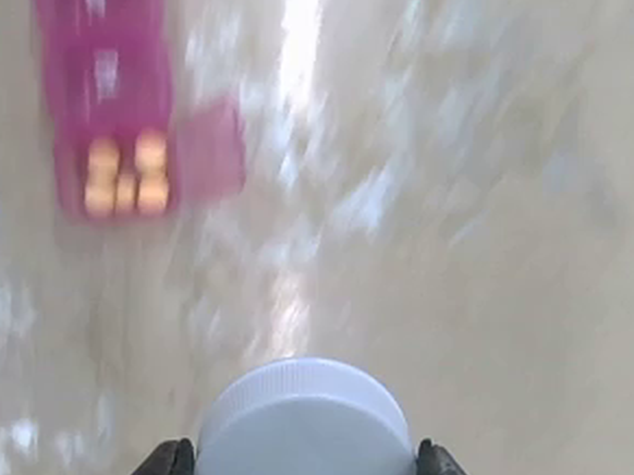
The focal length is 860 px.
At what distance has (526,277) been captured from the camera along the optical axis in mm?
321

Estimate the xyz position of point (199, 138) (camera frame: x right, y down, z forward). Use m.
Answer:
(-0.041, -0.034, 0.306)

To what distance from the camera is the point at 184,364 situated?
297 mm

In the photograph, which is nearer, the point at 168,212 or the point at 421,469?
the point at 421,469

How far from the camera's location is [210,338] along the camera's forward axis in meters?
0.299

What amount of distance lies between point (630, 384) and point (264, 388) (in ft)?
0.745

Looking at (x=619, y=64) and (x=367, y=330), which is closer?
(x=367, y=330)

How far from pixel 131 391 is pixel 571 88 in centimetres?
19.6

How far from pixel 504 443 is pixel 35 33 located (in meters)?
0.219

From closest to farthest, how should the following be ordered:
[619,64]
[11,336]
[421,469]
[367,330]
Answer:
[421,469] → [11,336] → [367,330] → [619,64]

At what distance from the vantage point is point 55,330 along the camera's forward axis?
0.291 meters

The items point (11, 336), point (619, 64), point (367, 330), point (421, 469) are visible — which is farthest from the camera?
point (619, 64)

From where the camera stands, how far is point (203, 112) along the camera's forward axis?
0.307m

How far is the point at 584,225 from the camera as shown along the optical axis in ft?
1.071

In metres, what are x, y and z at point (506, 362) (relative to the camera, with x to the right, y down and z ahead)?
(0.070, 0.047, 0.316)

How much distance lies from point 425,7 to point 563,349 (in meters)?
0.135

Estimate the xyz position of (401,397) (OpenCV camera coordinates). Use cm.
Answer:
(3.1, 5.8, 30.8)

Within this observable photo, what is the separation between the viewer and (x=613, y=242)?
12.90 inches

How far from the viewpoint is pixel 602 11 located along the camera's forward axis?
1.101 feet

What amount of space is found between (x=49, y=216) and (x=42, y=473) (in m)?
0.088

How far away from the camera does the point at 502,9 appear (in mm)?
329

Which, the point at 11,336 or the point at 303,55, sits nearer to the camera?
the point at 11,336

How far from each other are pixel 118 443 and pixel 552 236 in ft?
0.575
